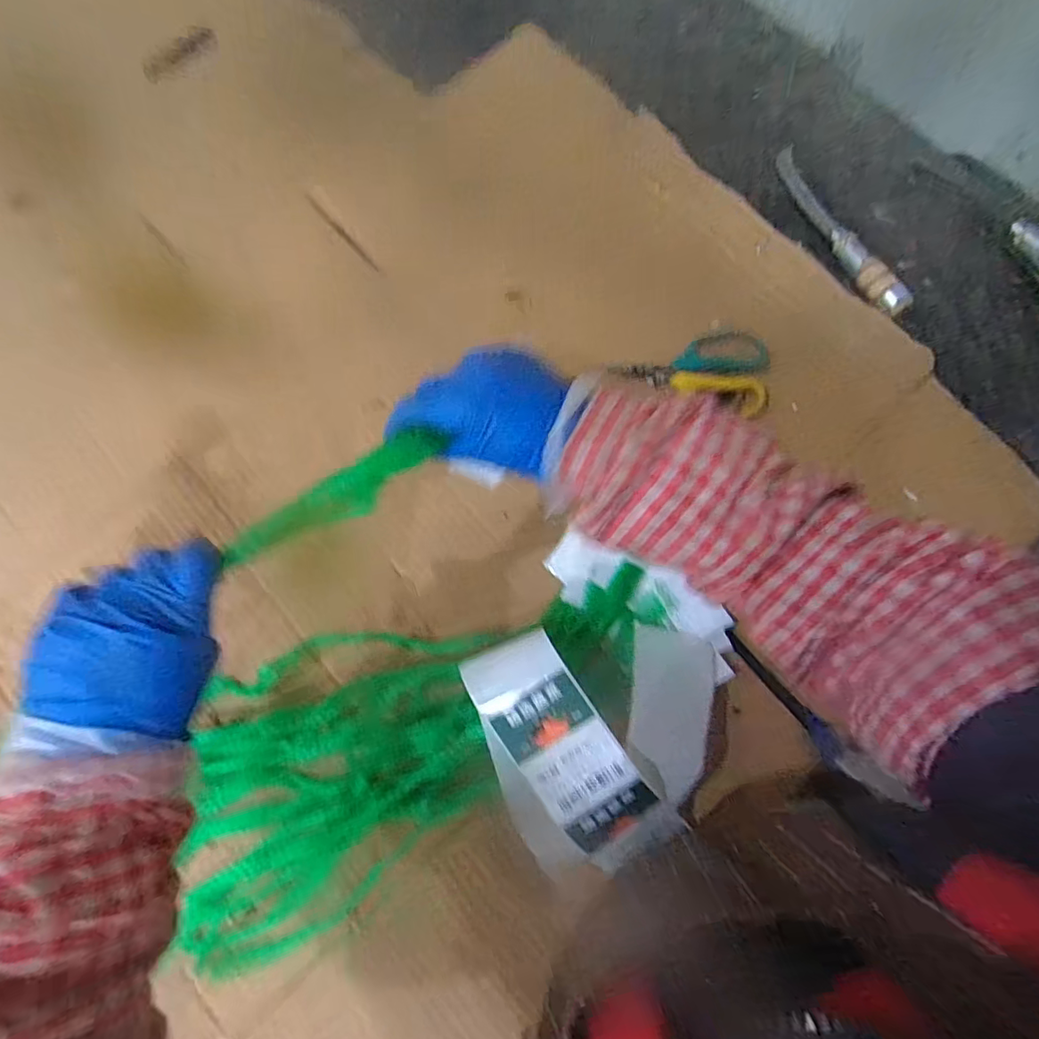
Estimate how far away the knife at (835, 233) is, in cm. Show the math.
Edge pixels: (776, 158), (903, 312)
True size across the line of sight: about 18.8 cm
Size in the image = sqrt((903 - 776)^2 + (312 - 158)^2) = 200 px
Focal length: about 540 px
Distance = focal length * true size / size in the image = 540 * 18.8 / 200 = 50.8 cm
